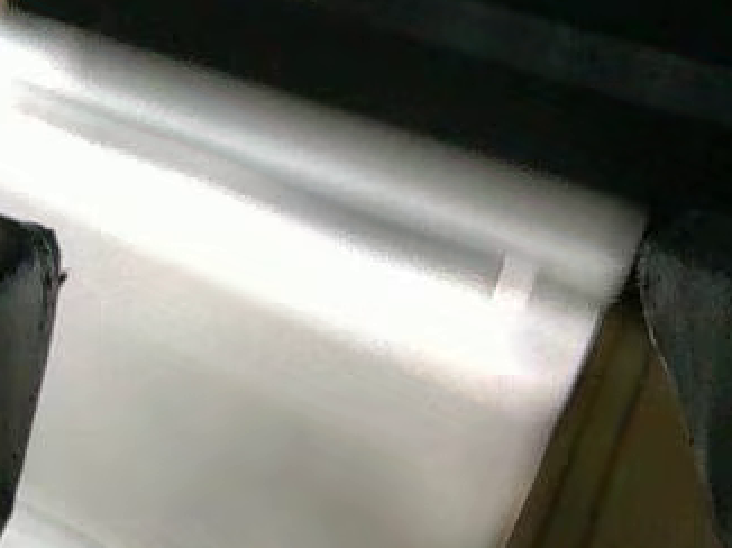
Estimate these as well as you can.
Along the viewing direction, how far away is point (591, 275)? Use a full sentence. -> From the lens, point (591, 275) is about 18.4 centimetres away.
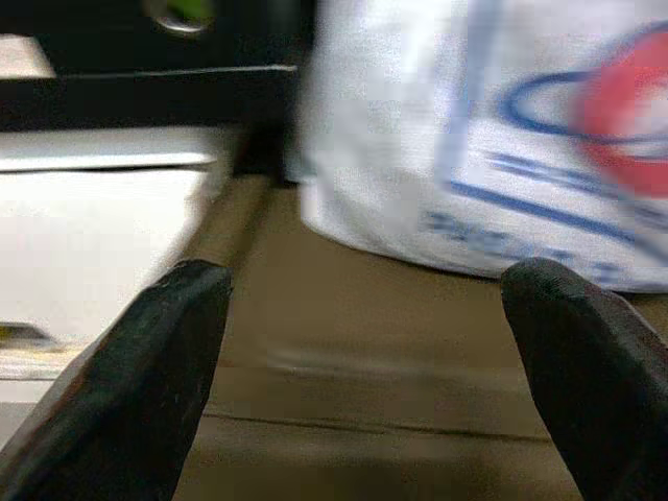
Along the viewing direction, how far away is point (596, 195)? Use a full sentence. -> From the lens, point (596, 195) is about 19.0 centimetres away.
